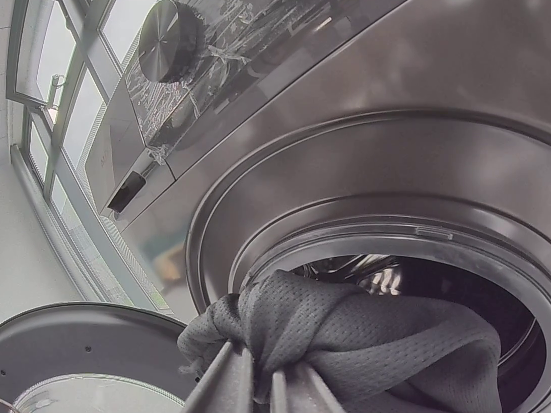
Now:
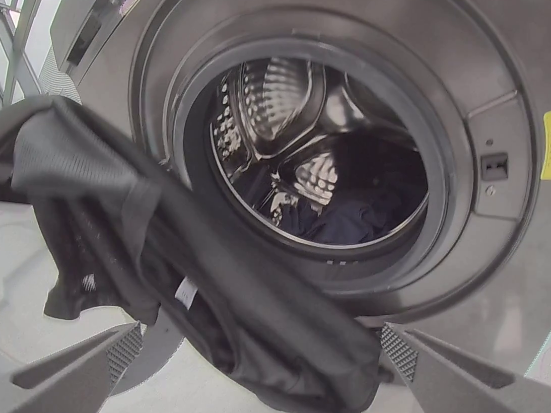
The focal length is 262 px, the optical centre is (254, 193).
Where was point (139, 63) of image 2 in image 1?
[197, 232]
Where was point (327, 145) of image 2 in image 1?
[394, 259]
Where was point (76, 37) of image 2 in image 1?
[118, 187]
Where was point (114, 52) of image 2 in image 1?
[164, 214]
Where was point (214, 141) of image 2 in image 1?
hidden
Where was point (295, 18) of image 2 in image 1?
[413, 211]
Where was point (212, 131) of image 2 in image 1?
hidden
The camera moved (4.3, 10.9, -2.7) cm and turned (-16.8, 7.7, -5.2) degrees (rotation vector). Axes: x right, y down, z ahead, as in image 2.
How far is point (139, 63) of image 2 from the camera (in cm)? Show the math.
In image 1: (197, 232)
Lens distortion: too large to triangulate
Depth by eye ≈ 26.9 cm
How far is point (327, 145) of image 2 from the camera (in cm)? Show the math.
In image 1: (394, 259)
Lens distortion: too large to triangulate
Depth by eye ≈ 54.6 cm
